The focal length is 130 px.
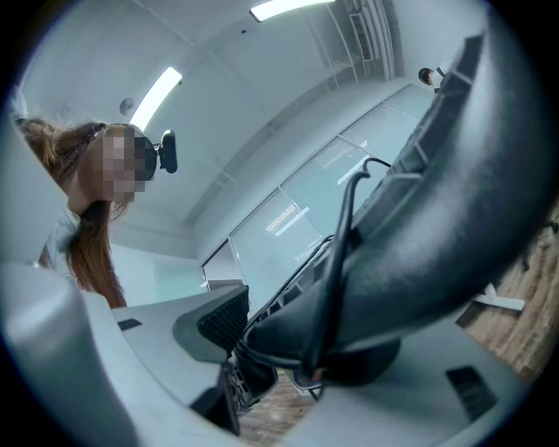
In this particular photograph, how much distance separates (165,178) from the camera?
0.895 meters

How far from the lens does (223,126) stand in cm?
92.8

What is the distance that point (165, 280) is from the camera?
0.755 metres

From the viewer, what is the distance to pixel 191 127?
77.8cm

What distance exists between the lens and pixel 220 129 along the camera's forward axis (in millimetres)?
938

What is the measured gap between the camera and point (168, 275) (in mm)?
800
